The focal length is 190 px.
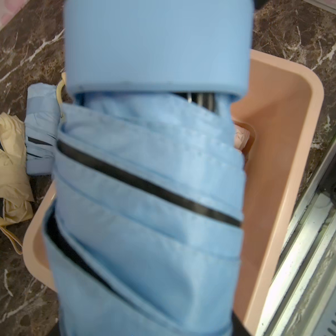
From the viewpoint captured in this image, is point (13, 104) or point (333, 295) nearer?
point (333, 295)

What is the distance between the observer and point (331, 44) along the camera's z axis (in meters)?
0.401

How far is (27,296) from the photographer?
0.938 feet

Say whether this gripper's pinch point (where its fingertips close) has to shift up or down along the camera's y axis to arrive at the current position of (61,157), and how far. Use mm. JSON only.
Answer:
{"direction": "up", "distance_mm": 53}

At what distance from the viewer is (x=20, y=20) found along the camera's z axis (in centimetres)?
41.6

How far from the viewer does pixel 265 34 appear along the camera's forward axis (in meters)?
0.408

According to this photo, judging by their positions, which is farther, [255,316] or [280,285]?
[280,285]

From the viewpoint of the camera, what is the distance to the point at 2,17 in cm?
42.6

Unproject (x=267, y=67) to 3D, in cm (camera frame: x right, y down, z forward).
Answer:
(10.9, -10.5, 22.1)

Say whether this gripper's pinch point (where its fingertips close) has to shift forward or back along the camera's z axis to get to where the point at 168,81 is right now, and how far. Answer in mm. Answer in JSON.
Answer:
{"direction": "back", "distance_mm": 46}

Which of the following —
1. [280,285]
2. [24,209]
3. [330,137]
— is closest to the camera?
[24,209]

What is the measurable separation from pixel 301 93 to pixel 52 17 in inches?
20.79

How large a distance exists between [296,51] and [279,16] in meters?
0.087

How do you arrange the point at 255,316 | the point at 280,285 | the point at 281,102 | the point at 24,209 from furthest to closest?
1. the point at 280,285
2. the point at 24,209
3. the point at 281,102
4. the point at 255,316

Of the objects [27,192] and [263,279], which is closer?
[263,279]

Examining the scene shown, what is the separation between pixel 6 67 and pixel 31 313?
46.4cm

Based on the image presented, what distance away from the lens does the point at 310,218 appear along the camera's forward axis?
1.064 feet

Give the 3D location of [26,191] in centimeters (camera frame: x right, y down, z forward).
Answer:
(-23.4, 3.6, 28.9)

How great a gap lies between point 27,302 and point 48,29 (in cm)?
52.5

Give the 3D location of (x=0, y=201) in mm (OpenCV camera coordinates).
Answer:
(-257, 48, 264)

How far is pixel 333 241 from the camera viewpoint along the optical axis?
0.315 meters

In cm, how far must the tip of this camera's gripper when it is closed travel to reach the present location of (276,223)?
13.4

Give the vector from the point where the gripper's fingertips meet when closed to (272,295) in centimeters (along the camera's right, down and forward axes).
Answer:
(16.2, 12.7, 20.2)

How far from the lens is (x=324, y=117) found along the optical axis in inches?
14.41

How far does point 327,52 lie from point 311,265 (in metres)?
0.369

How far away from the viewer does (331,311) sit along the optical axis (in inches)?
11.51

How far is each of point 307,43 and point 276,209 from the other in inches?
15.25
